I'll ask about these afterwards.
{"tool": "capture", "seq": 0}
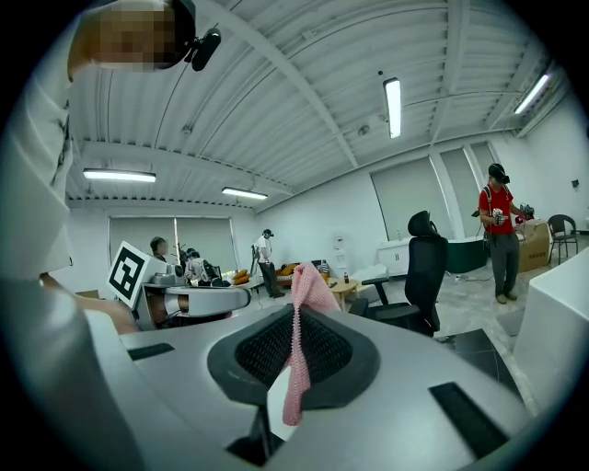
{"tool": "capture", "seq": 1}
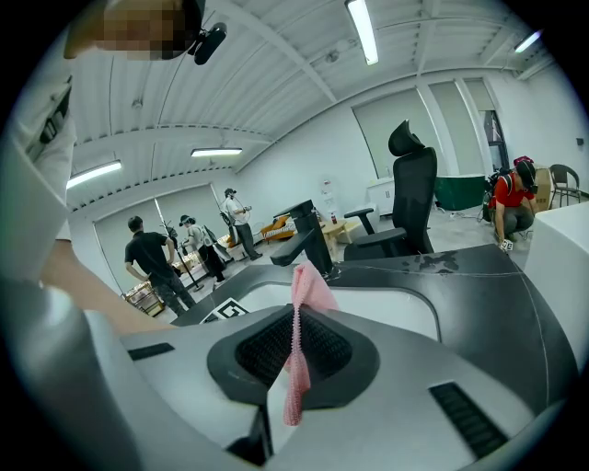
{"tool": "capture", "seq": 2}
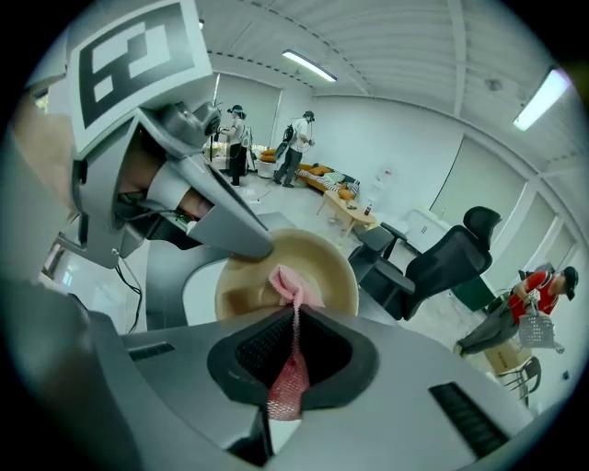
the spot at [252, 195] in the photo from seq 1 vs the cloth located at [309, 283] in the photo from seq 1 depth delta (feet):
14
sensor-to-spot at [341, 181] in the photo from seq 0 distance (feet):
11
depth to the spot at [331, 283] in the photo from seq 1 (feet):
1
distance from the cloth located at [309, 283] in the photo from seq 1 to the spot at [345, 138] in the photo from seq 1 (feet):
11
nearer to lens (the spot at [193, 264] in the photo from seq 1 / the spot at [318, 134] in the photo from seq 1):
spot at [318, 134] in the photo from seq 1
